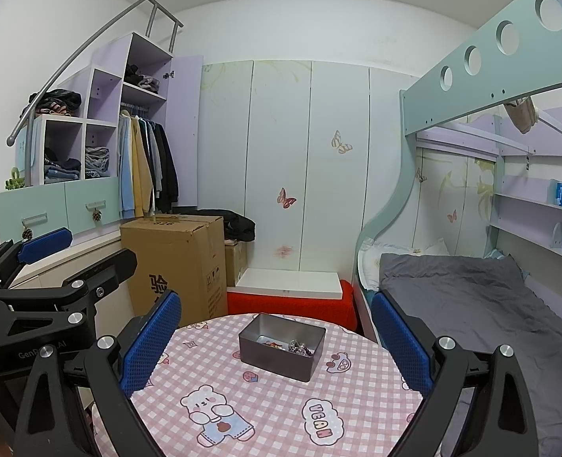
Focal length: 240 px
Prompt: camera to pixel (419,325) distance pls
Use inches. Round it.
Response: 3 inches

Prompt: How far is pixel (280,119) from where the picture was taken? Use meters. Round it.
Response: 1.46 meters

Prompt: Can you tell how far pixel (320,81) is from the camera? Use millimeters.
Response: 1371 millimeters

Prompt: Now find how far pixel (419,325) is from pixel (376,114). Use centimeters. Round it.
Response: 161 centimeters

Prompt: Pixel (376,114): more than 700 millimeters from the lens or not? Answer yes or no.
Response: Yes

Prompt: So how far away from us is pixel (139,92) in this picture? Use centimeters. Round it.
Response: 114 centimeters

